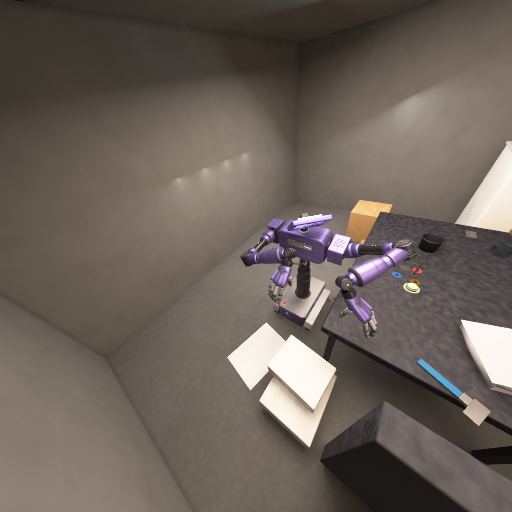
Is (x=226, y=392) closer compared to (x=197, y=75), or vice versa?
(x=226, y=392)

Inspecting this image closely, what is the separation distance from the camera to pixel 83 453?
100.1 centimetres

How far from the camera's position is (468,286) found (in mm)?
1649

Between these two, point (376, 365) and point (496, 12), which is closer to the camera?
point (376, 365)

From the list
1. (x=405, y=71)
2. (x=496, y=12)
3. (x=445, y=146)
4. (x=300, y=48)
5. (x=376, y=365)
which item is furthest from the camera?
(x=300, y=48)

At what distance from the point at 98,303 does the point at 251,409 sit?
2.062 meters

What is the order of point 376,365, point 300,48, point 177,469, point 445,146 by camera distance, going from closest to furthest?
point 177,469 → point 376,365 → point 445,146 → point 300,48

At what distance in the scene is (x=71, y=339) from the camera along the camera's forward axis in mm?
2004

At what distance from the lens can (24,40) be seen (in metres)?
1.259

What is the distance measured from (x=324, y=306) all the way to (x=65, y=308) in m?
3.028

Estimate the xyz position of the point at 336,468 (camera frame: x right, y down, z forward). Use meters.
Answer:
(0.524, 1.383, 1.188)

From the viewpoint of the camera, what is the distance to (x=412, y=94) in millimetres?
2892

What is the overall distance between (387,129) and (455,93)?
83.3cm

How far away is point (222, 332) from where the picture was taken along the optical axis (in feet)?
8.091

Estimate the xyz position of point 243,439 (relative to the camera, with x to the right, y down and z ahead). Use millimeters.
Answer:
(-113, 1665, 1657)

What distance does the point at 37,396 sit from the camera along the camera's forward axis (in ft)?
3.428

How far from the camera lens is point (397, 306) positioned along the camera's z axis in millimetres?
1590

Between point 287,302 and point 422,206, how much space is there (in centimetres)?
352.7

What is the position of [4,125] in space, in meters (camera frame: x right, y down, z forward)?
(-1.793, -0.930, 1.302)

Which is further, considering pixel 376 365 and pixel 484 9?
pixel 484 9

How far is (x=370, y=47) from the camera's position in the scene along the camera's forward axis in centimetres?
287.6

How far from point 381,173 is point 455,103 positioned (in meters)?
1.233

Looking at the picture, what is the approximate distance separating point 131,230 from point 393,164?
458.2 cm
